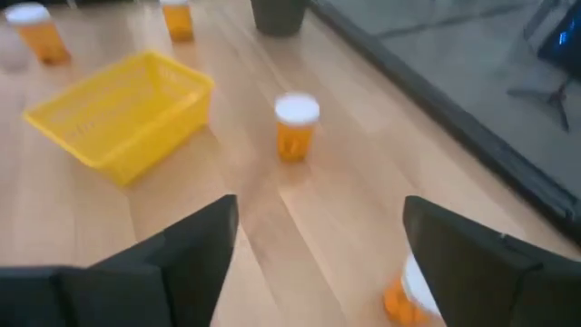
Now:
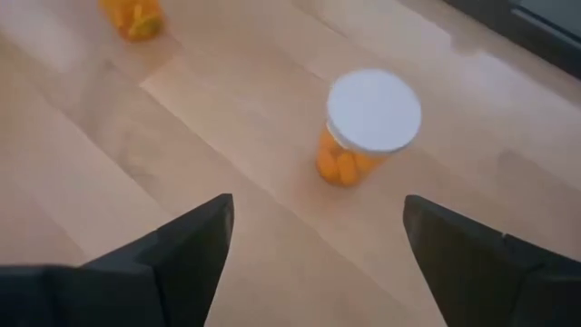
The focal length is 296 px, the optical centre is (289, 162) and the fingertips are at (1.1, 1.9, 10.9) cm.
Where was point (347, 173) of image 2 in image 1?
[405, 318]
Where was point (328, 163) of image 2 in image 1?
[393, 303]
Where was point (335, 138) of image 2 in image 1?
[404, 289]
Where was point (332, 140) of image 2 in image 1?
[401, 289]
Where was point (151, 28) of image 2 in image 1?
[298, 158]
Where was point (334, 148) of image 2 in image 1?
[401, 295]
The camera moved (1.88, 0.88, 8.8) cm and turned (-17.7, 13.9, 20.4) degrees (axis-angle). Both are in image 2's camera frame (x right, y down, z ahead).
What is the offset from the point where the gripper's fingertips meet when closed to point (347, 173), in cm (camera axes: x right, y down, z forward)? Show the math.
In image 1: (405, 318)
Lens distortion: small
Without the rotation = (405, 318) rotated by (17.7, -13.9, -20.4) degrees = (347, 180)
Shift in y = 180 - 173 = 7 px, too small to triangulate
Estimated depth: about 17.6 cm
Right of the camera = (x - centre x) * depth / focal length = (347 - 289) * 17.6 / 296 = 3.4 cm
Down from the camera = (y - centre y) * depth / focal length = (173 - 162) * 17.6 / 296 = 0.7 cm
From the fingertips = (right, down, depth) - fingertips = (3.4, 0.7, 17.6) - (1.1, 1.9, 10.9) = (2.3, -1.2, 6.7) cm
Between the fingers? no
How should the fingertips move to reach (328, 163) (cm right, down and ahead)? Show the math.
In image 1: (393, 303)
Lens distortion: small
Without the rotation = (393, 303) rotated by (17.7, -13.9, -20.4) degrees = (335, 172)
Shift in y = 172 - 163 = 9 px, too small to triangulate
Estimated depth: about 17.9 cm
Right of the camera = (x - centre x) * depth / focal length = (328 - 289) * 17.9 / 296 = 2.4 cm
Down from the camera = (y - centre y) * depth / focal length = (163 - 162) * 17.9 / 296 = 0.1 cm
From the fingertips = (right, down, depth) - fingertips = (2.4, 0.1, 17.9) - (1.1, 1.9, 10.9) = (1.3, -1.8, 7.0) cm
Between the fingers? no
